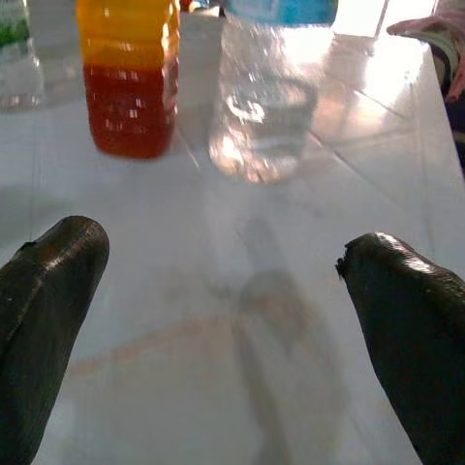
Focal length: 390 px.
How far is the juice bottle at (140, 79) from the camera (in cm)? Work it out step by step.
Physical size ~ 5.7 cm
Edges: (84, 79), (177, 79)
Apparent size = 177 - 84 = 93 px
Distance from the camera = focal length * physical size / apparent size = 390 * 5.7 / 93 = 23.9 cm
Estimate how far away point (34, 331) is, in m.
0.064
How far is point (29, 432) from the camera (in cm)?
6.7
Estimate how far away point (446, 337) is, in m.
0.065
